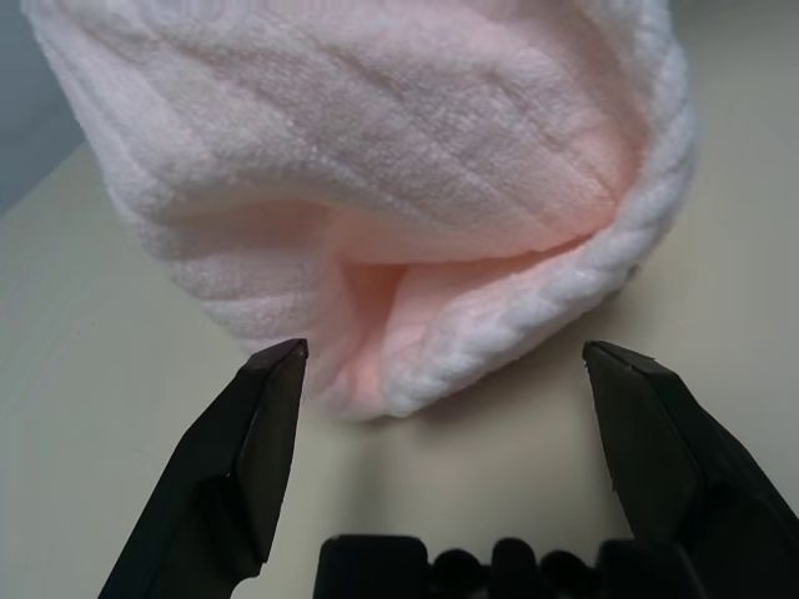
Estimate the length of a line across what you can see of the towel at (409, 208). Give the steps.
Physical size ≈ 12.0 cm
Opposite edges: (116, 208), (677, 208)
Size in pixels = 677 − 116 = 561 px
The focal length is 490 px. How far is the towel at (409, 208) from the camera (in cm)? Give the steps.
Distance = focal length × physical size ÷ size in pixels = 490 × 12.0 ÷ 561 = 10.5 cm
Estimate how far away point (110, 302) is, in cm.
35.8
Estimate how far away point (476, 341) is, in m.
0.121
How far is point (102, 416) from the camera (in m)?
0.271
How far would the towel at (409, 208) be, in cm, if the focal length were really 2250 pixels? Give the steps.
Distance = focal length × physical size ÷ size in pixels = 2250 × 12.0 ÷ 561 = 48.1 cm
